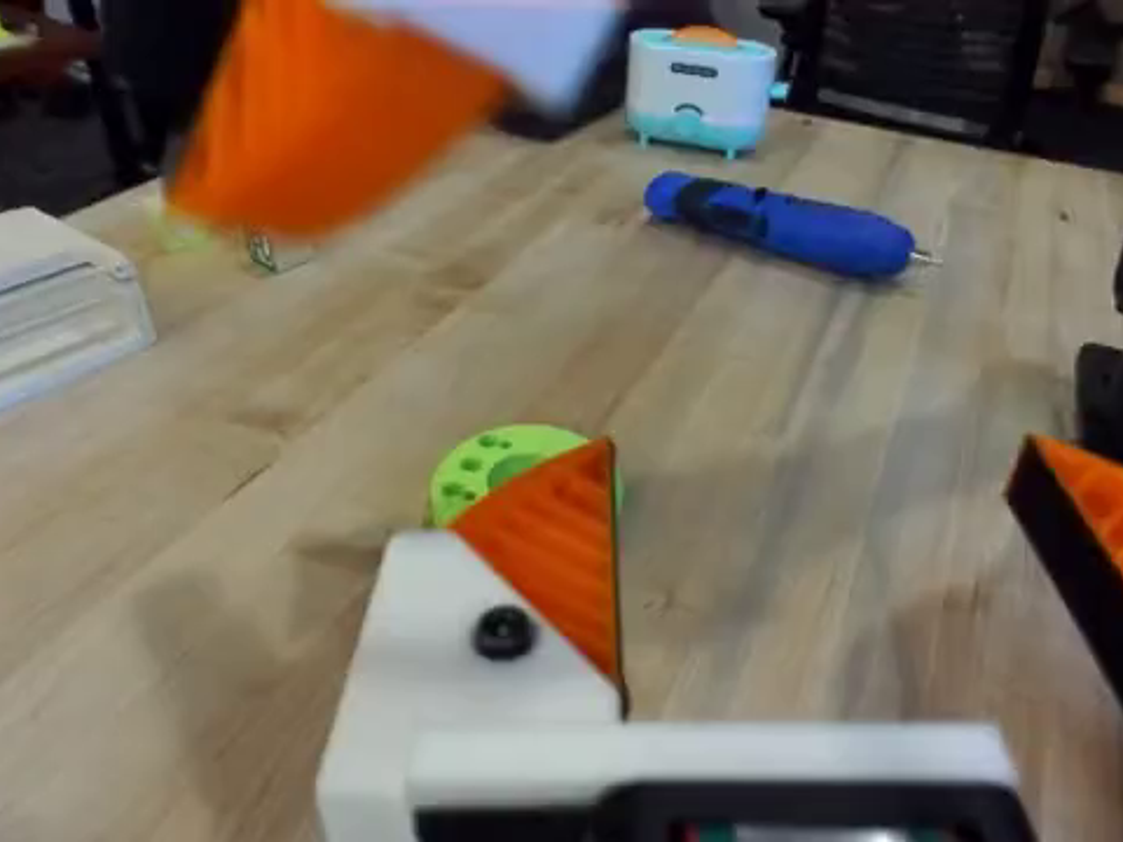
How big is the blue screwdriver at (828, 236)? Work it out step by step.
Real size: about 22.6 cm
Opposite edges: (647, 198), (935, 259)
Size in pixels = sqrt((935 - 647)^2 + (259 - 198)^2) = 294 px
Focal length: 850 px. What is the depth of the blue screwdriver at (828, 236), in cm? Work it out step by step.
Distance from the camera = focal length * real size / size in pixels = 850 * 22.6 / 294 = 65.3 cm
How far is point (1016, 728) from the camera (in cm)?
32.9
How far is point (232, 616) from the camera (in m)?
0.35
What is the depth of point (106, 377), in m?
0.47
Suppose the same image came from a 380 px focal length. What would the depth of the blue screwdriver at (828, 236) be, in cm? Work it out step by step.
Distance from the camera = focal length * real size / size in pixels = 380 * 22.6 / 294 = 29.2 cm
